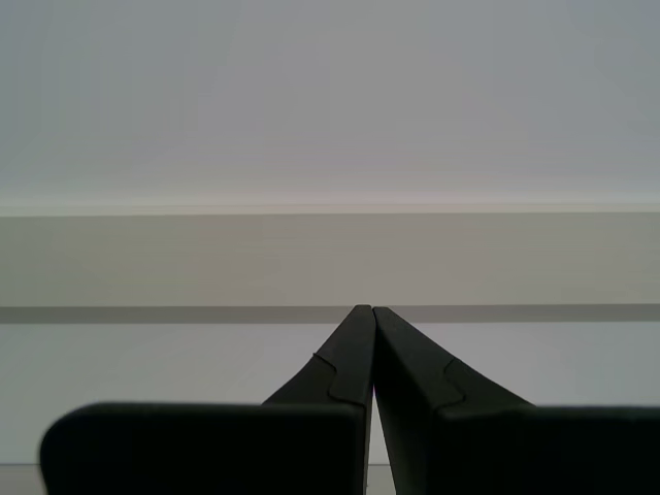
- deeper of the surface at column 269, row 324 and the surface at column 403, row 86: the surface at column 269, row 324
- depth to the surface at column 222, row 17: 35.6 centimeters
- the surface at column 134, row 325 depth value: 48.4 centimeters
- Euclidean the surface at column 566, row 262–the surface at column 403, row 86: 26.5 centimeters
- the surface at column 134, row 325 to the surface at column 269, row 324 dist: 16.1 centimeters
- distance camera to the surface at column 566, row 262: 44.5 centimeters
- the surface at column 334, row 264 depth estimate: 43.9 centimeters
